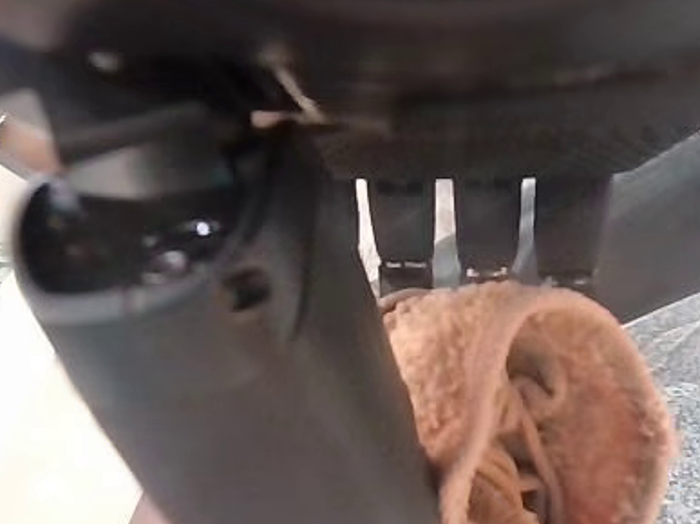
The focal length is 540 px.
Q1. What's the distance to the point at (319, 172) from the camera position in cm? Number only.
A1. 6.3

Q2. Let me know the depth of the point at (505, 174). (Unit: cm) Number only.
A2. 7.5

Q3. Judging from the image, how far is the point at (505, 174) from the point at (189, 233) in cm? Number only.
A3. 4.2

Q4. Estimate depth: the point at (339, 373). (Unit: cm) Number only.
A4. 6.3

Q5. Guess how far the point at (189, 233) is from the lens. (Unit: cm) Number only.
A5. 5.9

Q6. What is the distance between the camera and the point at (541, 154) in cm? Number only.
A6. 6.7

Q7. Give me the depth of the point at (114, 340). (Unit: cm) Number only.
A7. 5.6

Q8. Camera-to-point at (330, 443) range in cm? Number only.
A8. 6.4

